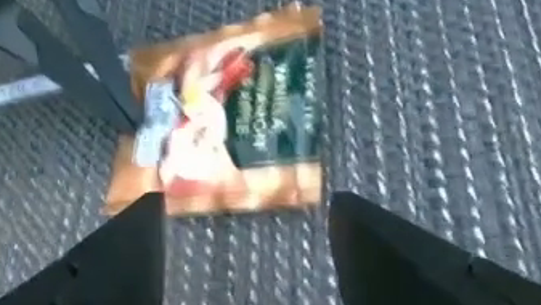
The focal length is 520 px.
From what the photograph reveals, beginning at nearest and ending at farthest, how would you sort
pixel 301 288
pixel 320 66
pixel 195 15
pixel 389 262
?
1. pixel 389 262
2. pixel 301 288
3. pixel 320 66
4. pixel 195 15

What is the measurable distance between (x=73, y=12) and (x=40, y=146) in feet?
0.194

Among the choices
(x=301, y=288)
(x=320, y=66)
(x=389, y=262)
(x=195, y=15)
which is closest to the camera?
(x=389, y=262)

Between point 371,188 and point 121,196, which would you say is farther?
point 121,196

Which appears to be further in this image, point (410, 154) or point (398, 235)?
point (410, 154)

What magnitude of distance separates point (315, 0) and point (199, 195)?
0.267 ft

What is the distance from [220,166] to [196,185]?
10mm

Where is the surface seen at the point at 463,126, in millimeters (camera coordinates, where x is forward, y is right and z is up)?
(148, 52, 7)

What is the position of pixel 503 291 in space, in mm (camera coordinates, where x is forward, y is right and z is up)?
(69, 28, -17)

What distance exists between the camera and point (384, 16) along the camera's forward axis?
0.570 feet

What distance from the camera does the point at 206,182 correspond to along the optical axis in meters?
0.172

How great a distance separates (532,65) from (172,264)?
0.118m

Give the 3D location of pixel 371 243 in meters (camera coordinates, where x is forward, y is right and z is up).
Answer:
(0.088, 0.016, -0.015)

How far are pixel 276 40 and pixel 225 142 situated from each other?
0.139 ft

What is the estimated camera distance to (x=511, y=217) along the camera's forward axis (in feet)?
0.444

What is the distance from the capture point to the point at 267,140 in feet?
0.562

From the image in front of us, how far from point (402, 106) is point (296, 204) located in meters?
0.042

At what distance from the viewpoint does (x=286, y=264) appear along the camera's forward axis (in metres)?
0.149

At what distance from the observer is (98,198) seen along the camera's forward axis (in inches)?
7.24

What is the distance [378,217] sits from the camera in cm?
9.3

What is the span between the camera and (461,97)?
5.99 inches

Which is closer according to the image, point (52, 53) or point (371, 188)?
point (371, 188)

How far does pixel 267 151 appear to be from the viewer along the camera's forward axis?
17.0 cm
